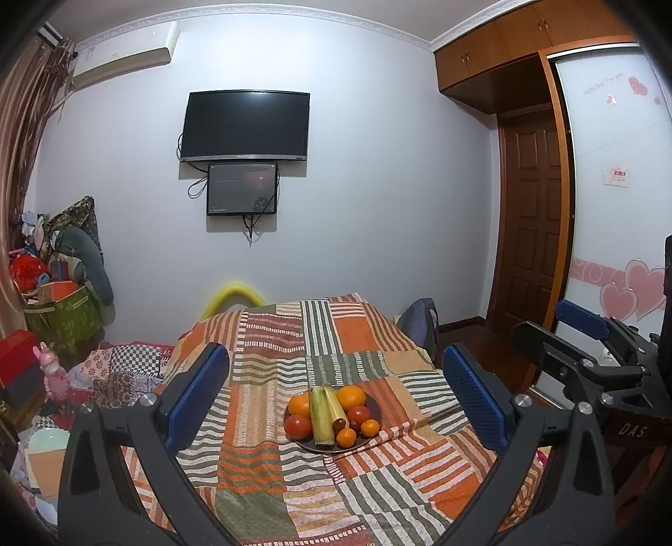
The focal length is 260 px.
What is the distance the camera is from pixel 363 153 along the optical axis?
154.8cm

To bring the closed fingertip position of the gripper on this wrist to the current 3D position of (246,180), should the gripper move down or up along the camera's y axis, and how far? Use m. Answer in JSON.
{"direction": "up", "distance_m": 0.527}

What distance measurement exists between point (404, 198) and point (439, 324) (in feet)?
3.716

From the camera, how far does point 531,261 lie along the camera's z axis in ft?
5.489

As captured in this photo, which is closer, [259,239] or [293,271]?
[259,239]

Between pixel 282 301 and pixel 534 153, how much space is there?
2276 mm

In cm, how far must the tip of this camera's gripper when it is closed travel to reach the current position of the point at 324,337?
66.4

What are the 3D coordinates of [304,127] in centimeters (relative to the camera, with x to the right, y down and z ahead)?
(-18.6, -83.6, 132.8)

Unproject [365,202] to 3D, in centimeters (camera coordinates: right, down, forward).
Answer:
(18.7, -44.2, 162.5)

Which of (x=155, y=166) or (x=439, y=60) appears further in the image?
(x=439, y=60)

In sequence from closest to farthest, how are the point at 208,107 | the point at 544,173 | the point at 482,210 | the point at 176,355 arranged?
the point at 176,355 < the point at 208,107 < the point at 544,173 < the point at 482,210

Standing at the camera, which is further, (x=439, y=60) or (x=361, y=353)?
(x=439, y=60)

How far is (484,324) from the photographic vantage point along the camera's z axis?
2190 millimetres

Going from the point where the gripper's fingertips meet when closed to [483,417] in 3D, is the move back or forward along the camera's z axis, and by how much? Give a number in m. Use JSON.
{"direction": "back", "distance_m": 0.055}

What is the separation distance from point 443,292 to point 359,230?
0.936 metres

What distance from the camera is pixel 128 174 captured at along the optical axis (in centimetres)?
108.6

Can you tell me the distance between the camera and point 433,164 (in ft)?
5.685

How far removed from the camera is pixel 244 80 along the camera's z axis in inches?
46.97

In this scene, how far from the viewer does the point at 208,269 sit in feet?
4.566

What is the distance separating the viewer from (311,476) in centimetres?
30.7

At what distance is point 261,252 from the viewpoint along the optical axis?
4.854 ft

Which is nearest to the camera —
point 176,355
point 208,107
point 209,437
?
point 209,437

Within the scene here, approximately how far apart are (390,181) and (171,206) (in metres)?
1.397

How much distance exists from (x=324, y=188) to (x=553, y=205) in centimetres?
174.3

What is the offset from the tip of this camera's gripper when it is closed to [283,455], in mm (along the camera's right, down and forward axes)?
(-92, 286, 229)

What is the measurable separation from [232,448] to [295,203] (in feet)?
4.384

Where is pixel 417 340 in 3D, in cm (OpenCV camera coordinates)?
(53.0, 45.7, 159.9)
